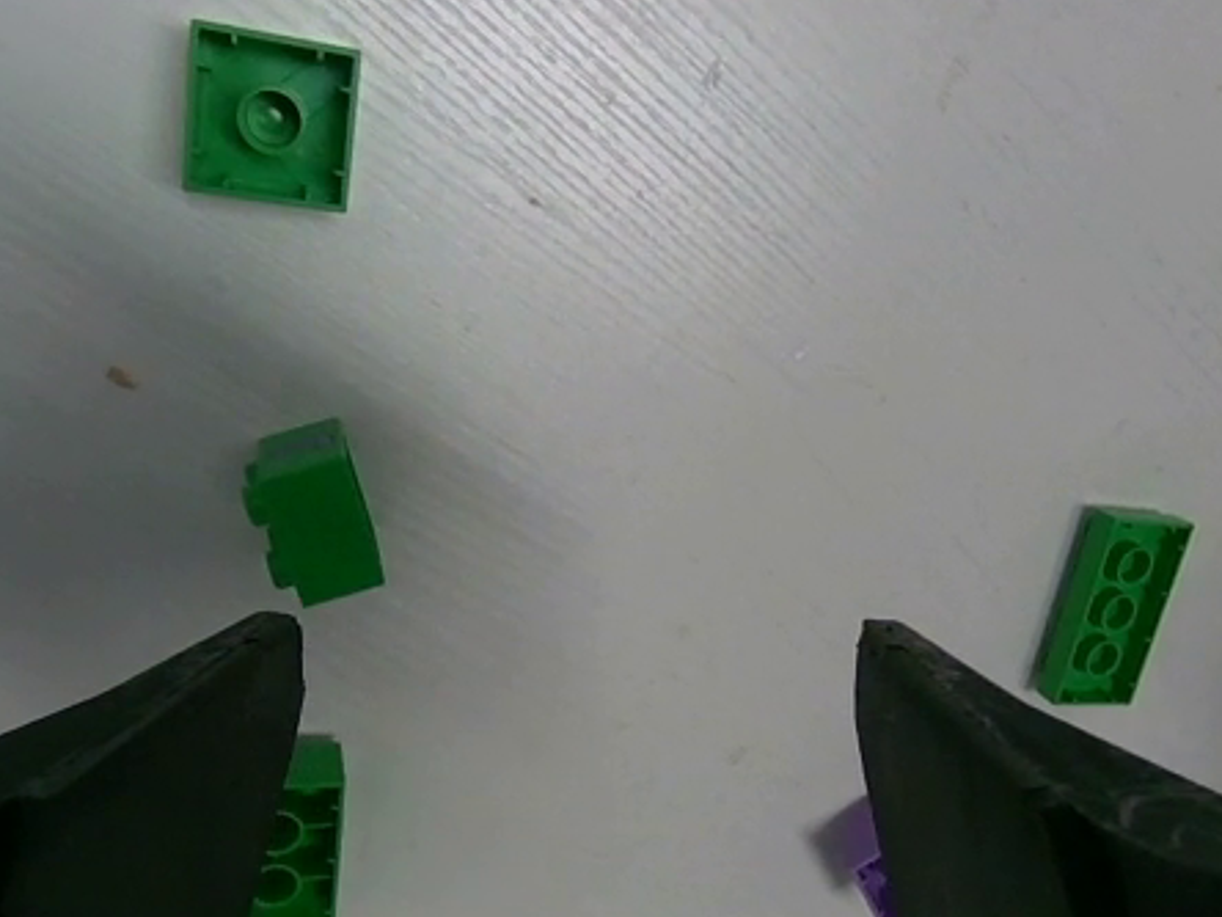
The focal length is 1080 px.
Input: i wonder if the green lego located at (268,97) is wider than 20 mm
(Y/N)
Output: Y
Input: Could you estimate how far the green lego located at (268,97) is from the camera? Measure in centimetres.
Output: 21.8 cm or so.
